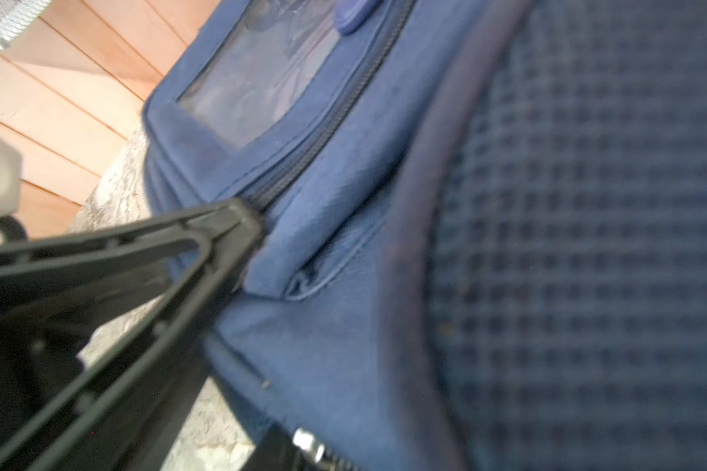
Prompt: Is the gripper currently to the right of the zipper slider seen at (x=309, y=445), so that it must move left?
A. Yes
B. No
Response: A

